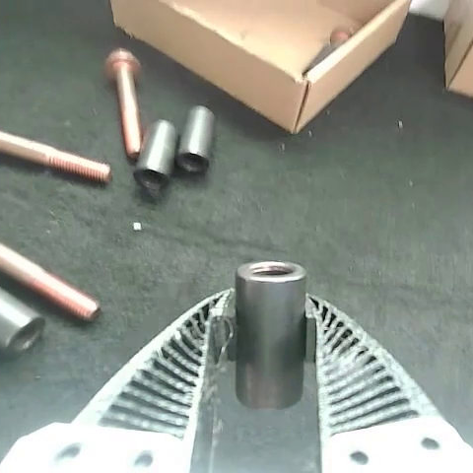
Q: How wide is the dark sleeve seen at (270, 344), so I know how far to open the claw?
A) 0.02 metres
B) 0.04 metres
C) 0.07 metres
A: A
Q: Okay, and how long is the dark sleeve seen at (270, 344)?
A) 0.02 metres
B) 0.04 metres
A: B
